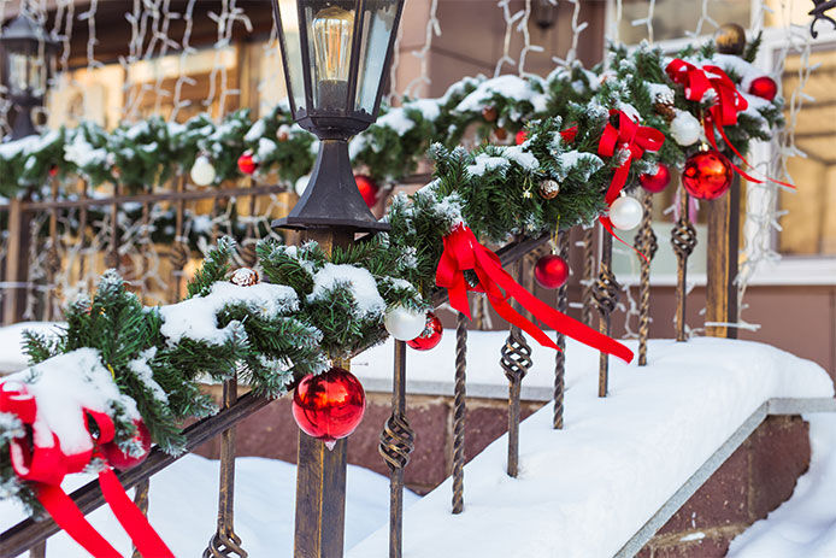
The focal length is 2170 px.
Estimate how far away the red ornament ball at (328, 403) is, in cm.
295.5
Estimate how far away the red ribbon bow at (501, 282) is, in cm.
311.6
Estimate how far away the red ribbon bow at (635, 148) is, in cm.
334.8
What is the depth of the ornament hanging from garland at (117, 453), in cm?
278.5
